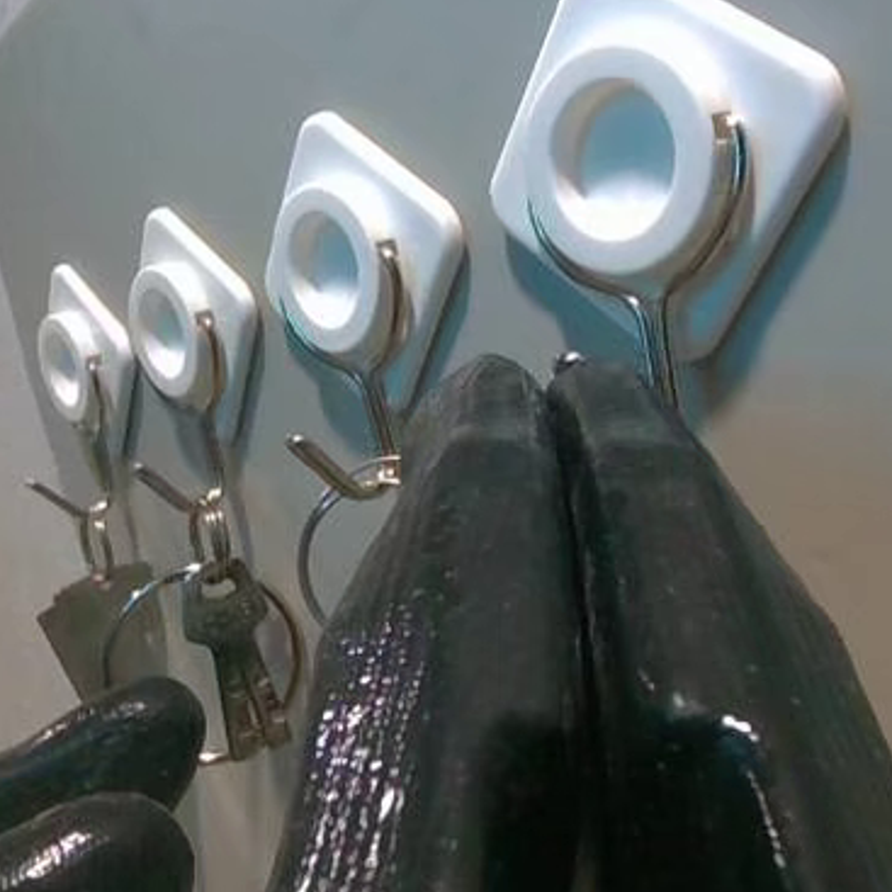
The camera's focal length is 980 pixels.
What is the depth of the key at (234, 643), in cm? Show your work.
Actual span ≈ 3.7 cm
Endpoints: (213, 585), (273, 744)
Span in pixels = √((273 - 213)² + (744 - 585)²) = 170 px
Depth = focal length · actual span / span in pixels = 980 · 3.7 / 170 = 21.3 cm
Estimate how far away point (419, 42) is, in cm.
15.0
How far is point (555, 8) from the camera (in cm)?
13.0
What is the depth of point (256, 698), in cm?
20.8
